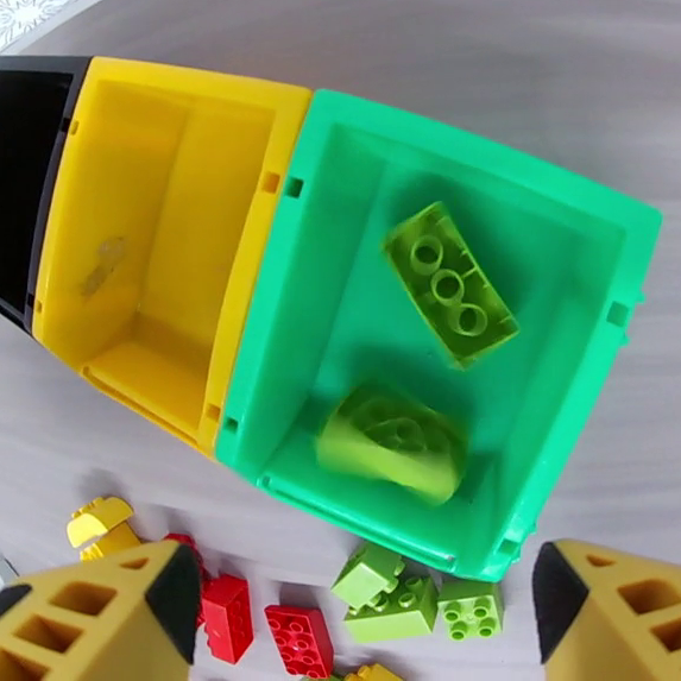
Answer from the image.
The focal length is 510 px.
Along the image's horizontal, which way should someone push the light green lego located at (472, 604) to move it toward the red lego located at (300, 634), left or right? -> left
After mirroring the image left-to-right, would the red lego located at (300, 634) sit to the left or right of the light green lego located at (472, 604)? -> right
